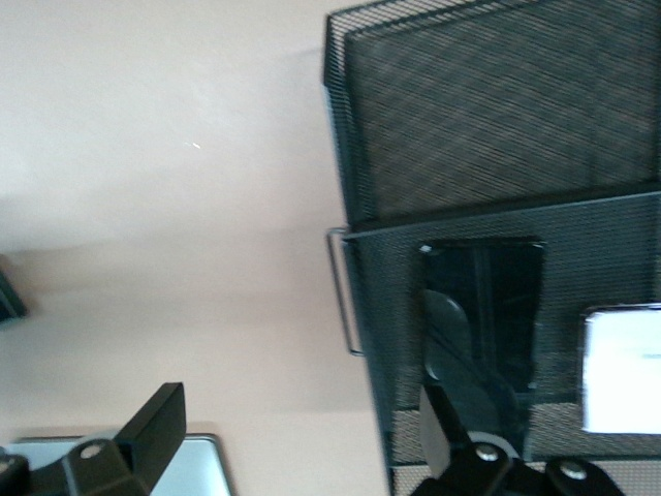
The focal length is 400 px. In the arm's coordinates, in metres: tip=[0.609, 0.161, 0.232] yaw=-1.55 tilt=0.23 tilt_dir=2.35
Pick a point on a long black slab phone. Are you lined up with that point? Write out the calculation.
Long black slab phone: at (481, 310)
Spot straight below the gripper: (359, 246)
Offset right in the image ≈ 0.090 m
Offset up in the image ≈ -0.005 m
Image right, in the arm's axes = (cos(yaw), sin(yaw)) = (cos(-1.55), sin(-1.55)) = (0.021, -1.000)
Image up, in the arm's axes = (-sin(yaw), cos(yaw)) = (1.000, 0.021)
Move = offset right · image right + offset up · image up = 0.090 · (0.021, -1.000) + (-0.005) · (1.000, 0.021) = (-0.003, -0.090) m
Target = tip + move = (0.609, 0.161) + (-0.003, -0.090) = (0.606, 0.071) m
Distance to move = √((-0.003)² + (-0.090)²) = 0.090 m
Lined up (within 0.02 m)? 0.090 ≥ 0.02, so no
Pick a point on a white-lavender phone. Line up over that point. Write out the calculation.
White-lavender phone: at (624, 366)
Spot straight below the gripper: (359, 246)
Offset right in the image ≈ 0.171 m
Offset up in the image ≈ -0.032 m
Image right, in the arm's axes = (cos(yaw), sin(yaw)) = (cos(-1.55), sin(-1.55)) = (0.021, -1.000)
Image up, in the arm's axes = (-sin(yaw), cos(yaw)) = (1.000, 0.021)
Move = offset right · image right + offset up · image up = 0.171 · (0.021, -1.000) + (-0.032) · (1.000, 0.021) = (-0.028, -0.172) m
Target = tip + move = (0.609, 0.161) + (-0.028, -0.172) = (0.581, -0.011) m
Distance to move = √((-0.028)² + (-0.172)²) = 0.174 m
Already lined up (within 0.02 m)? 0.174 ≥ 0.02, so no
